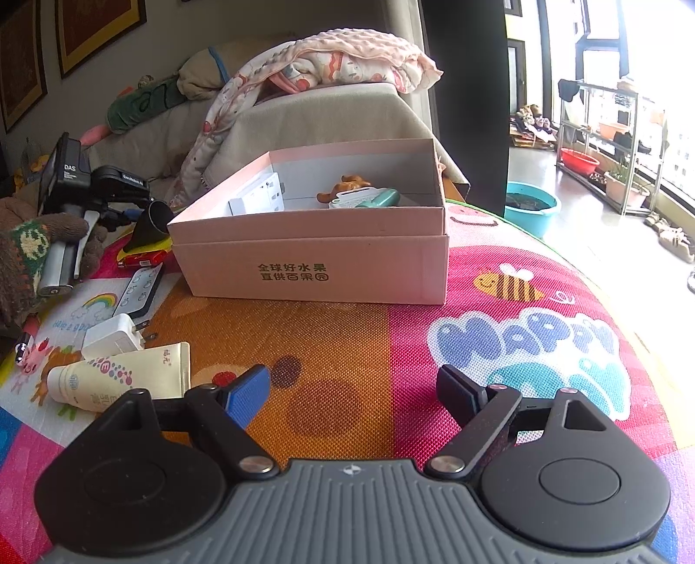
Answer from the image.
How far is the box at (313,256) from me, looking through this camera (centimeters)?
That's 19.9 centimeters.
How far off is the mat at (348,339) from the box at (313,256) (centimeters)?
Estimated: 5.5 centimeters.
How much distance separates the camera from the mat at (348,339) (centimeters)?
Its depth is about 19.2 centimeters.
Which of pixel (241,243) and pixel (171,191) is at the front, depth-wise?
pixel (241,243)
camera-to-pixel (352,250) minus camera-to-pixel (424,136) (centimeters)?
My estimate is -20.9 centimeters.
